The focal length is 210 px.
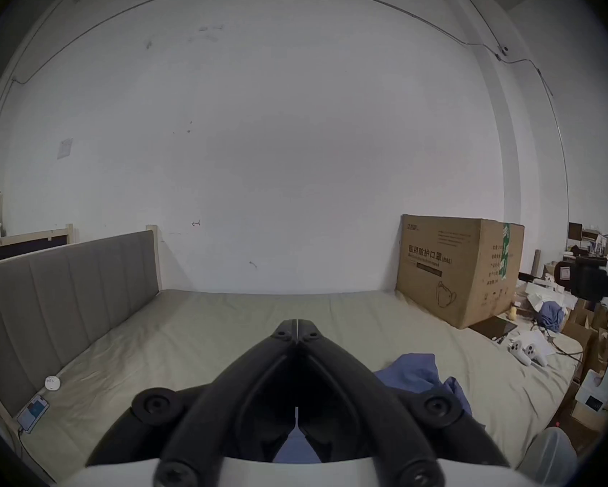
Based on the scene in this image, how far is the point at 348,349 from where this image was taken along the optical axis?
2.151 feet

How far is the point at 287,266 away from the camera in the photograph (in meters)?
1.17

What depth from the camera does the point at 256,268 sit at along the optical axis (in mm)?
1144

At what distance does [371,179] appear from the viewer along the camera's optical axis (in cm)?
116.7

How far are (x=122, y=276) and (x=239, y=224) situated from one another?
669mm

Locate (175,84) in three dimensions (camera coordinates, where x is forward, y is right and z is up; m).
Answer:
(0.885, -0.836, 1.027)

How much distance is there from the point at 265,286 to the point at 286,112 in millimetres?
1034

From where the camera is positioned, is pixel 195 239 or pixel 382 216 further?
pixel 382 216

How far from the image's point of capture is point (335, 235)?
1.19 metres

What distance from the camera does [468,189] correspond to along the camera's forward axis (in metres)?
1.28

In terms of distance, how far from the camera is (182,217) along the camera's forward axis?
1.04 meters

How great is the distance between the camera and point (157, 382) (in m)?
0.38

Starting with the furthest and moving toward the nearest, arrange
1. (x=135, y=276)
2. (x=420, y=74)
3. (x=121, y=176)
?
(x=420, y=74) → (x=121, y=176) → (x=135, y=276)

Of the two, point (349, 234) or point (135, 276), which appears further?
point (349, 234)

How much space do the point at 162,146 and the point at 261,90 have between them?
69.3cm

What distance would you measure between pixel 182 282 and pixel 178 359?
2.241 ft

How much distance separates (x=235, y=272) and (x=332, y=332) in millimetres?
647

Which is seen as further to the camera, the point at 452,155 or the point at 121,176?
the point at 452,155

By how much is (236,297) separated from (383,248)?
933 millimetres

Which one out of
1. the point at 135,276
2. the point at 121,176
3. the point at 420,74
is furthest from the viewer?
the point at 420,74

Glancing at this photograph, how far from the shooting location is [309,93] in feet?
3.39

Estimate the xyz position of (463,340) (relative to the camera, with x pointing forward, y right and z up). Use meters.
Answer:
(0.612, 0.647, -0.404)

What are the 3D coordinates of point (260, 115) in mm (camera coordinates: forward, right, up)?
(1017, -248, 735)
